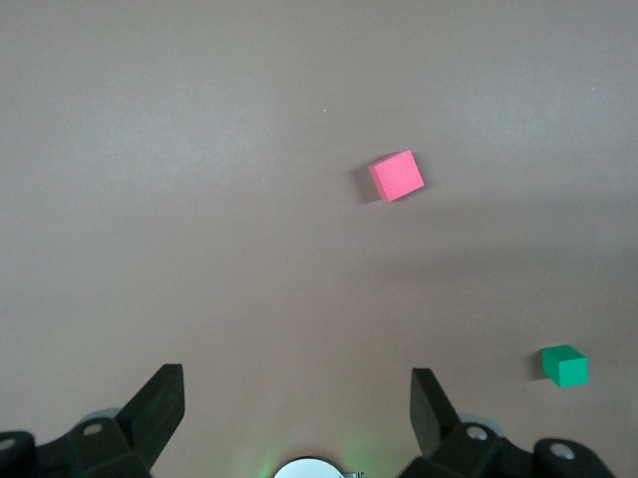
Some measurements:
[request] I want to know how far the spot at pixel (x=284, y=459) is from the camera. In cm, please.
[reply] About 73.5 cm
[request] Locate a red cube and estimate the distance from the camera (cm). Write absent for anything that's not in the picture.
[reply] (x=398, y=176), 57.9 cm
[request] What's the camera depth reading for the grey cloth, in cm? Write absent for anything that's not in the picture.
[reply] absent
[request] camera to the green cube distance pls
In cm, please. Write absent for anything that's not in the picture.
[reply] About 65.6 cm
